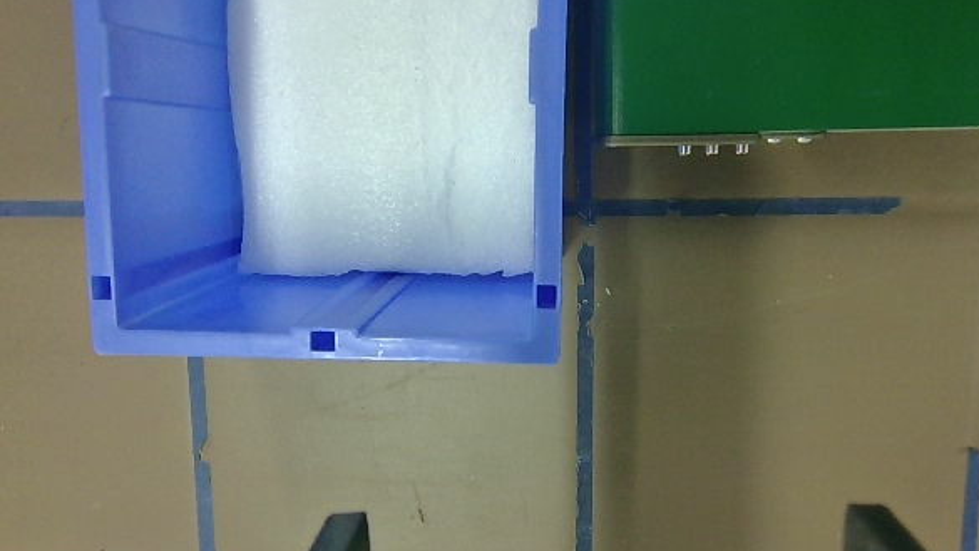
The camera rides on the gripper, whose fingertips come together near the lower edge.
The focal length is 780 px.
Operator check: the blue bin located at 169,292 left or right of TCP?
Pretty sure it's left.
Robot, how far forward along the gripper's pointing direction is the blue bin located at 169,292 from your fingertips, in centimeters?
21.4 centimeters from the fingertips.
